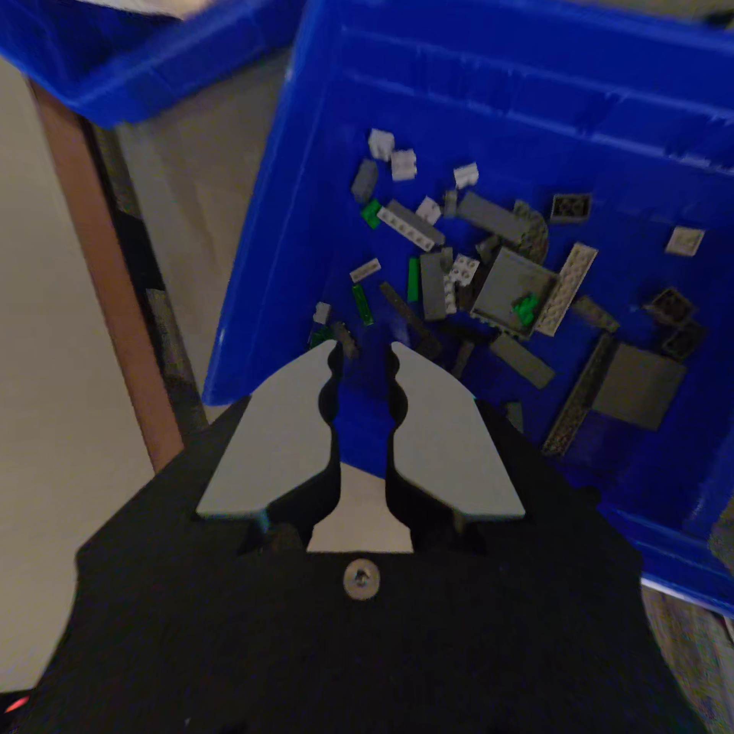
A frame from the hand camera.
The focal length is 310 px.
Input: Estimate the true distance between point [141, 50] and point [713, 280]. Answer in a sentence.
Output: Going straight from point [141, 50] to point [713, 280] covers 40.8 cm.
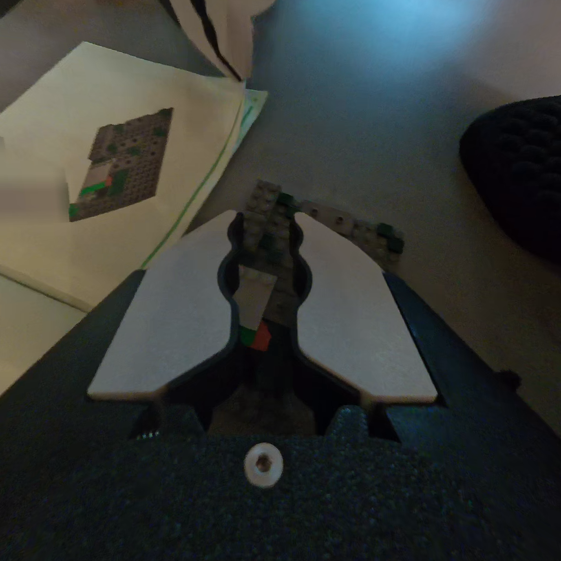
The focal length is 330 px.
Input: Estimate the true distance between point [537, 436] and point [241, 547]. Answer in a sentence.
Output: Going straight from point [537, 436] to point [241, 547] covers 17.8 cm.
